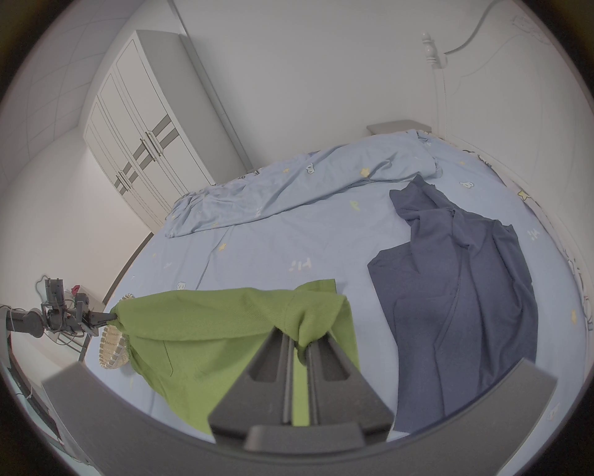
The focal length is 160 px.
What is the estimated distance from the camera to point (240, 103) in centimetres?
107.2

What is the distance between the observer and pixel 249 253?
434mm

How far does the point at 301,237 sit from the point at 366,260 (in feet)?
0.567

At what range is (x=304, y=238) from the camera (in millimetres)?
402

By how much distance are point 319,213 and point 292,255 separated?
6.18 inches

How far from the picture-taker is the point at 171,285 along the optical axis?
0.454 metres

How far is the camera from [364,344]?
0.199 meters

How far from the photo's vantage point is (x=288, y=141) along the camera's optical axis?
1.302 metres

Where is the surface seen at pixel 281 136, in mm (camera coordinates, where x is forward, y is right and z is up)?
(1274, -141, 904)

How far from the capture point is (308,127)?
1.187 metres

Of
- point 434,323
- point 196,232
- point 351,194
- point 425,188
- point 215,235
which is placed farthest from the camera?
point 196,232

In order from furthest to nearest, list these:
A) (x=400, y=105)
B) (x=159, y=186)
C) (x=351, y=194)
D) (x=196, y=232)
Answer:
(x=159, y=186)
(x=400, y=105)
(x=196, y=232)
(x=351, y=194)

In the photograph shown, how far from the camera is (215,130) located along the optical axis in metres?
1.118

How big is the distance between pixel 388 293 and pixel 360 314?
2.27 inches

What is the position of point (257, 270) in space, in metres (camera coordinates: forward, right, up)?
(0.378, -0.096, -0.078)

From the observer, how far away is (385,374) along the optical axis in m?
0.159

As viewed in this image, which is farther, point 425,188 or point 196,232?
point 196,232

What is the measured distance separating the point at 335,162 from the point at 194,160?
1.059 metres

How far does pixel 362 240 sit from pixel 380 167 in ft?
0.943

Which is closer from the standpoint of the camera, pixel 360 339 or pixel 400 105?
pixel 360 339

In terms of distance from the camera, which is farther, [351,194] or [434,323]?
[351,194]

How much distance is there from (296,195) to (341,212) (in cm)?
17.1

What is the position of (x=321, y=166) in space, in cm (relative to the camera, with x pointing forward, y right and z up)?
(53.4, 8.8, 25.2)
